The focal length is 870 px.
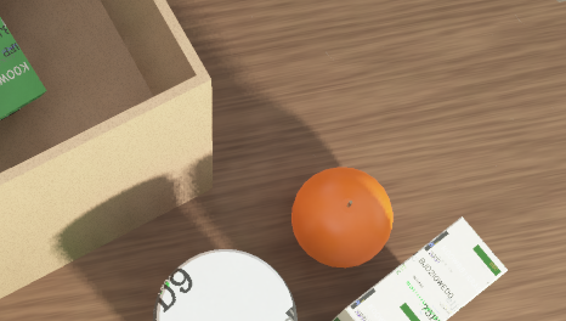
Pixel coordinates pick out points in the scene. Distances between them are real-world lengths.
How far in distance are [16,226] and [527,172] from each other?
40.3cm

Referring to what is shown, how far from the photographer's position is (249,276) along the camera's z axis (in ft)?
1.692

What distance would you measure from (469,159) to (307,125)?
0.430 ft

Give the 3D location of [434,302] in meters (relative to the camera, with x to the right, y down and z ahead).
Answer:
(0.086, 0.081, 0.498)

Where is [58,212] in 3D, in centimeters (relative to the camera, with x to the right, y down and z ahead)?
(-14.0, 3.2, 53.2)

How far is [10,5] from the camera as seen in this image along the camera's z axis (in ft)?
2.326

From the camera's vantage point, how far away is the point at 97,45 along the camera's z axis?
0.704 m

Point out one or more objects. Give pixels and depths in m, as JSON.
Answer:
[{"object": "box", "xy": [411, 302], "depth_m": 0.497}]

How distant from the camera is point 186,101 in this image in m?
0.478

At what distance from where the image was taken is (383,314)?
494 millimetres

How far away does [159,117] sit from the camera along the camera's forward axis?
47.8 centimetres

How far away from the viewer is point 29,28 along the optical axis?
70.4 cm

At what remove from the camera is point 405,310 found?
49.6 centimetres
